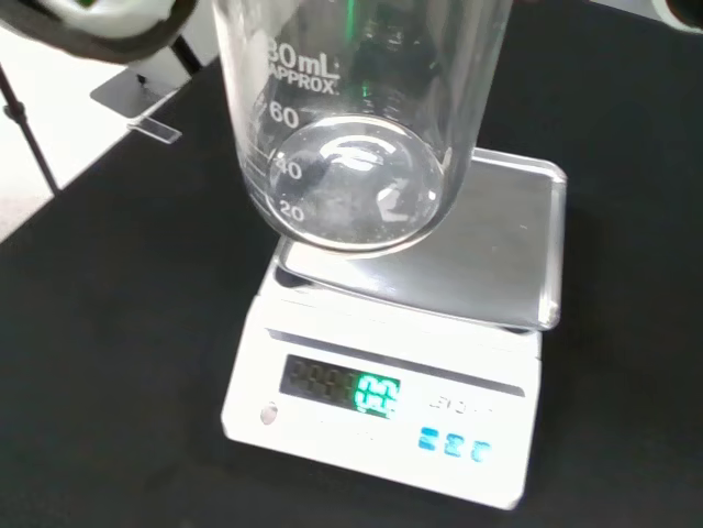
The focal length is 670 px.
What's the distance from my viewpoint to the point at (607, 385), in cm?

48.3 cm

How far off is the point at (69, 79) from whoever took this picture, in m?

1.854 m

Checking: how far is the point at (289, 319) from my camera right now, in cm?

44.9 cm

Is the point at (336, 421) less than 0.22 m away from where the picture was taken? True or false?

false

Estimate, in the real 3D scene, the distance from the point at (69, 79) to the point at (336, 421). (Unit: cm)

172.8 cm

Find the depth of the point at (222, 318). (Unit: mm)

499 mm

